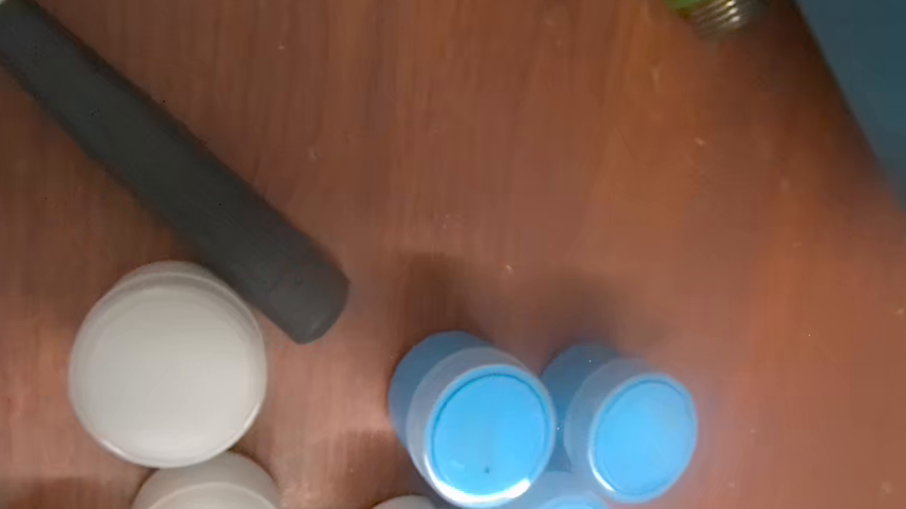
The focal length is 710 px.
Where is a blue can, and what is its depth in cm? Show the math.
Location: (467, 401)
Opposite edges: (418, 470), (523, 366)
Apparent size = √((523 − 418)² + (470 − 366)²) = 148 px
Physical size ≈ 3.2 cm
Depth = focal length × physical size / apparent size = 710 × 3.2 / 148 = 15.4 cm
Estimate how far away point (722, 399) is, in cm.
23.1
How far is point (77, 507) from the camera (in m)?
0.162
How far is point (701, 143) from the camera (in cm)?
20.7
